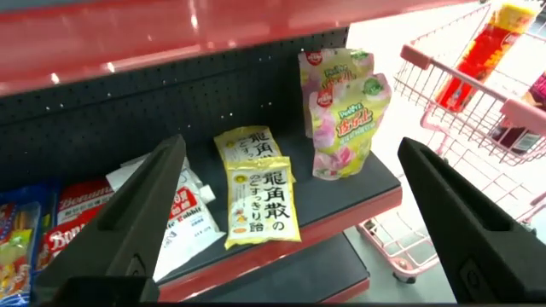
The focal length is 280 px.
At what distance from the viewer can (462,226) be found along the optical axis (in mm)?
87

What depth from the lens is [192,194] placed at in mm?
514

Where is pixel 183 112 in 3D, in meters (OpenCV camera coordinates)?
(-0.186, -0.099, 0.589)

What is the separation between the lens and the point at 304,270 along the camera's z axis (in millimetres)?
857

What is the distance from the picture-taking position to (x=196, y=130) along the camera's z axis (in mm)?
633

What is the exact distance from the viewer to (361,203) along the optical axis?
0.56 m

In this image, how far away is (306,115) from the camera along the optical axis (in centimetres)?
63.5

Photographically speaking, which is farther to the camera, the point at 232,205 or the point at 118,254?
the point at 232,205

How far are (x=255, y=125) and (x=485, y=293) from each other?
0.62m

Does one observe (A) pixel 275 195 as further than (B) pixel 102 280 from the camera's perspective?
Yes

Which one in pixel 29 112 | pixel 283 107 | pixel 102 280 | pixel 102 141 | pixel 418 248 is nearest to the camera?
pixel 102 280

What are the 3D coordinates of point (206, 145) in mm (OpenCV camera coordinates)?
(-155, -33, 654)

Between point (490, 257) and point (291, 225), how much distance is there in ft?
1.41

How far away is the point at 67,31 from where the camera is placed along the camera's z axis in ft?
0.53

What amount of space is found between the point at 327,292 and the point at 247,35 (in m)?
0.81

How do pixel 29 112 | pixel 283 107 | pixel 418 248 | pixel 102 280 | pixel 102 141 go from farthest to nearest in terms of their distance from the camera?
pixel 418 248 > pixel 283 107 > pixel 102 141 > pixel 29 112 > pixel 102 280

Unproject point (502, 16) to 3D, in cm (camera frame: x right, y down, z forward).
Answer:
(40.0, -24.9, 48.4)

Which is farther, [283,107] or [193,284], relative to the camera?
[283,107]

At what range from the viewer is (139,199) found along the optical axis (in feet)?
0.29

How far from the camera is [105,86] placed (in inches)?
19.24

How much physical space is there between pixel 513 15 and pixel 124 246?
0.66m

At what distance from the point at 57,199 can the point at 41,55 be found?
50.2cm

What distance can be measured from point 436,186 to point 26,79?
218 mm
